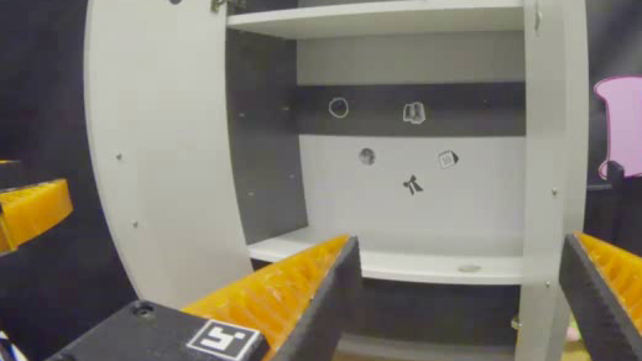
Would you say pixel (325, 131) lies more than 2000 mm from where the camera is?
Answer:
no
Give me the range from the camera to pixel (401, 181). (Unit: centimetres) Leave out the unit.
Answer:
90.3
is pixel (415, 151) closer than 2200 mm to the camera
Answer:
yes
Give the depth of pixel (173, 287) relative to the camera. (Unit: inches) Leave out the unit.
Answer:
22.2
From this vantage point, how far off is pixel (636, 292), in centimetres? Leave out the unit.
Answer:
8.7
